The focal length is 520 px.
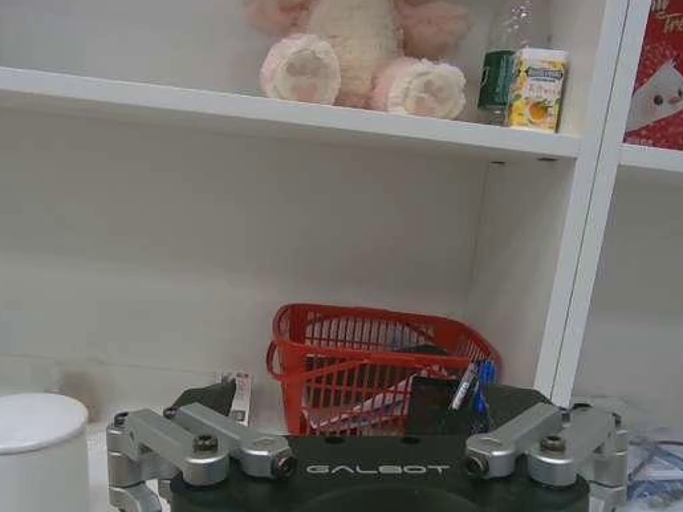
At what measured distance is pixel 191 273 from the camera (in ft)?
2.286

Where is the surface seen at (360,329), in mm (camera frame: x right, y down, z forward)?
(26, 101, 712)

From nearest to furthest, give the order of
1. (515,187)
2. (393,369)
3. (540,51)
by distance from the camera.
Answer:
(540,51) < (393,369) < (515,187)

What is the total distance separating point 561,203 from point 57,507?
47.6 cm

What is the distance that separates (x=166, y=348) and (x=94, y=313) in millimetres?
107

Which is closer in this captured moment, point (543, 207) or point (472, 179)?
point (543, 207)

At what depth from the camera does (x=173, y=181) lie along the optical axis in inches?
26.66

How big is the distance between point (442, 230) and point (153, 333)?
0.420 metres

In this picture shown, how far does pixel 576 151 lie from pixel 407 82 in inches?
6.35

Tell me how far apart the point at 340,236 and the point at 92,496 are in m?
0.413

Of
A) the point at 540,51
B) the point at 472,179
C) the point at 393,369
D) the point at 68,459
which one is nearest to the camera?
the point at 68,459

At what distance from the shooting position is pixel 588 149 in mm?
457

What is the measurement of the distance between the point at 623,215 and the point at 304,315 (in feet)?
1.513

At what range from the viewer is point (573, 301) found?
47.9cm

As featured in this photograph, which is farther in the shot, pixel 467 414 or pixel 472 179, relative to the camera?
pixel 472 179

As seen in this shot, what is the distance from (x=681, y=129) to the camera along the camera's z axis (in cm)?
62.2

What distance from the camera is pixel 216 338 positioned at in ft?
2.336

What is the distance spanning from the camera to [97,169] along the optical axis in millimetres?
671

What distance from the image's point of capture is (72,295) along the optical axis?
0.694m

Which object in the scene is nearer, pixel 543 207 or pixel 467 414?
pixel 467 414

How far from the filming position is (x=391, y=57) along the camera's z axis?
0.549 metres

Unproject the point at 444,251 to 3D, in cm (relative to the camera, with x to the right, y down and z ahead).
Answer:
(14.1, -0.6, 71.1)

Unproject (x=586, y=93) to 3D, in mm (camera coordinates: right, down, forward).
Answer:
(214, -142, 456)
